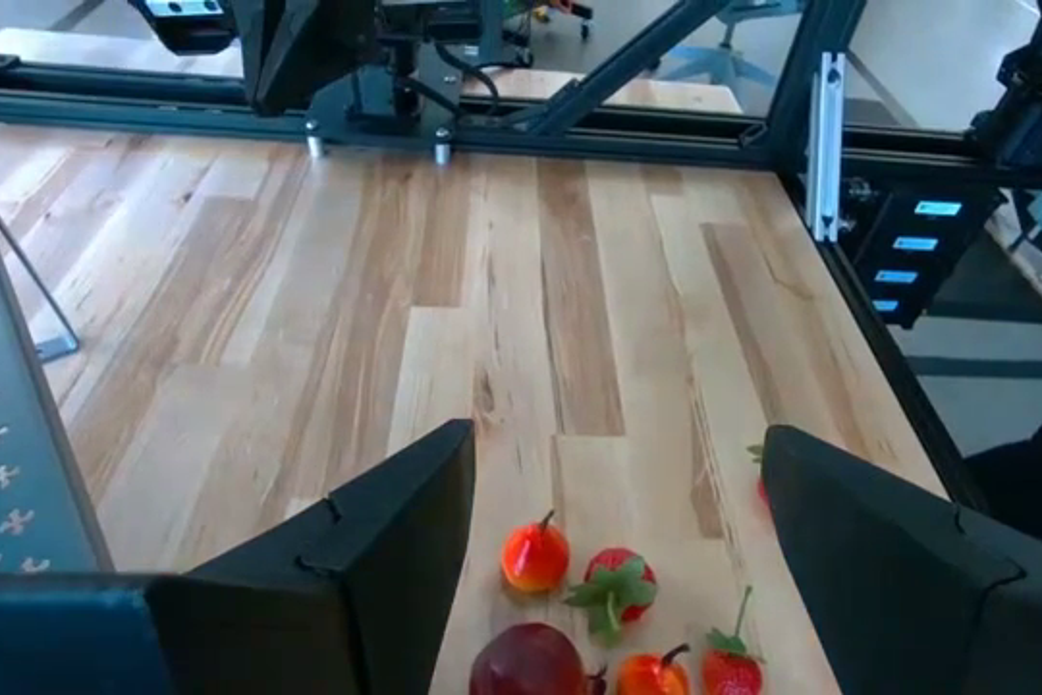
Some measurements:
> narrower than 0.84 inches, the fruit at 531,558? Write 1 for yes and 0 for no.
0
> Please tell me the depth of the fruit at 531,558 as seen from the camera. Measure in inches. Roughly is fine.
11 inches
